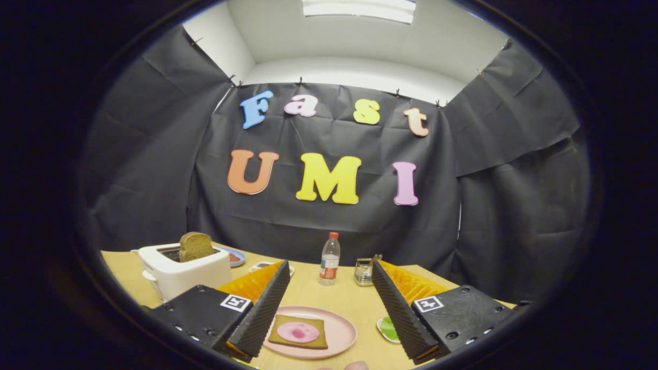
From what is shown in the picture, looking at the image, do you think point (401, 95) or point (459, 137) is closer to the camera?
point (459, 137)

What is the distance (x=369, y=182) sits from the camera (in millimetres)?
998

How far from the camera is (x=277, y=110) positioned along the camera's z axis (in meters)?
1.073

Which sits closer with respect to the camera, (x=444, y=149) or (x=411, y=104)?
(x=444, y=149)

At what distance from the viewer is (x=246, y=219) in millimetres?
876

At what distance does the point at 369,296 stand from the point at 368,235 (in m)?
0.521

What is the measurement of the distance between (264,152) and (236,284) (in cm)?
102.2

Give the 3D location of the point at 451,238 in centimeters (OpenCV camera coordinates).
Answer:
(77.8, 40.0, 83.7)

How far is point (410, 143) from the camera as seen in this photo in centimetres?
105.2

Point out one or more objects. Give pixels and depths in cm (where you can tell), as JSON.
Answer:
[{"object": "toaster", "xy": [184, 270]}, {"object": "greens", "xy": [386, 327]}, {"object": "bottle", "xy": [330, 258], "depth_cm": 51.3}, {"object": "pink plate", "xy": [342, 334]}, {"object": "desk", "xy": [349, 300], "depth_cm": 38.8}]

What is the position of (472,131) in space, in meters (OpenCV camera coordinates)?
(0.951, -0.422, 0.784)

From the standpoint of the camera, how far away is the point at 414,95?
47.04 inches

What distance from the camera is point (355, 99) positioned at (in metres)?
1.146

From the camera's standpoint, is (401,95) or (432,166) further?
(401,95)

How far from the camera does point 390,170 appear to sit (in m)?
1.016

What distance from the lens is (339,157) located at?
1.027m

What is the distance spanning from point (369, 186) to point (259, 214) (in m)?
0.661

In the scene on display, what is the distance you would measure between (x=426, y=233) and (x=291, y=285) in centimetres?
84.0
